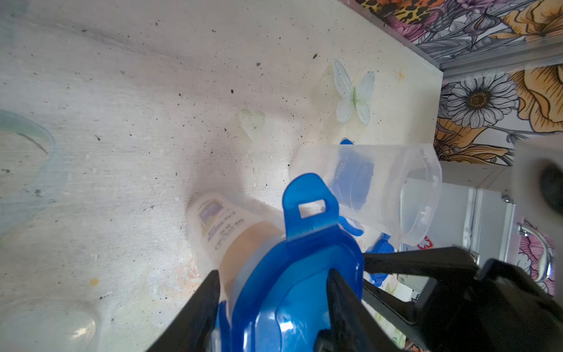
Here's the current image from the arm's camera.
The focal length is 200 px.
What's the distance from my viewpoint to the blue lid at (x=280, y=312) (inches)? A rough figure will do. Around 3 in
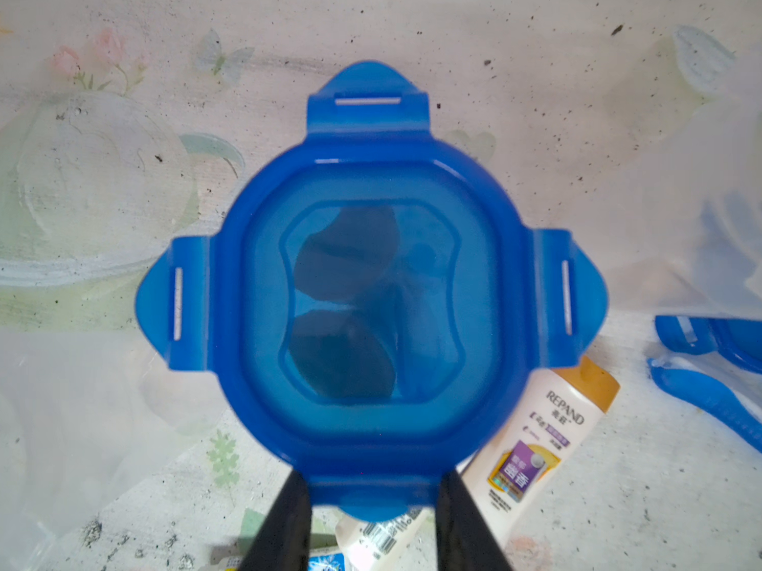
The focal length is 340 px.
What's the distance from my viewpoint to the blue lid at (x=375, y=303) (inches)? A rough figure will do. Around 4 in
